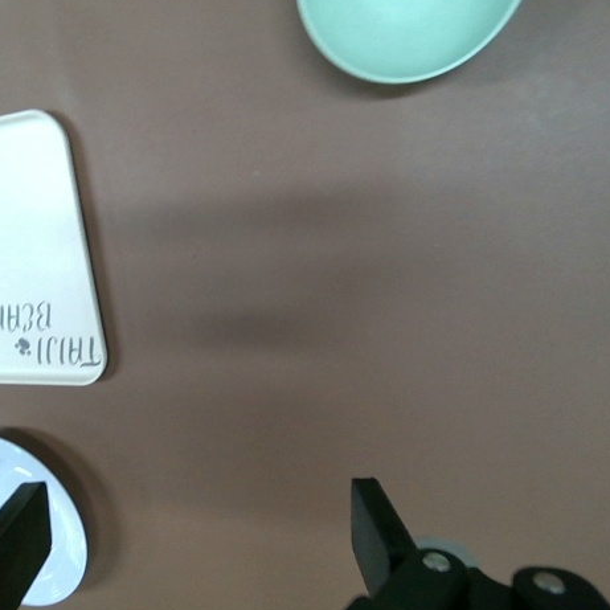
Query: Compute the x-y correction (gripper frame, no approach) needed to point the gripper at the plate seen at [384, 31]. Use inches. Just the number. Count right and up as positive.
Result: 4.5, 8.7
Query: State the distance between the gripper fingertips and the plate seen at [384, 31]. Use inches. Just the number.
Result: 12.8
